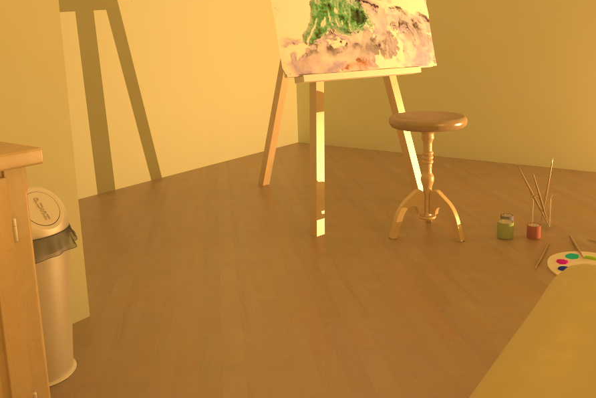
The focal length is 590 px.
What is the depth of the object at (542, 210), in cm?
281.5
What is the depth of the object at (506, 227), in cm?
267.5
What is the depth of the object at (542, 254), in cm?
244.5
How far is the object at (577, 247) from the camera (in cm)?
253.0
